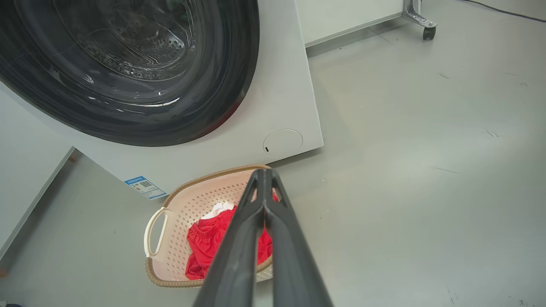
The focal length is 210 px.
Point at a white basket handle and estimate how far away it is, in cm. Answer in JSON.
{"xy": [164, 210], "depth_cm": 49.2}
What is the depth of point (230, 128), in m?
0.528
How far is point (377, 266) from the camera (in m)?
0.417
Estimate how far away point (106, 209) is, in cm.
83.4
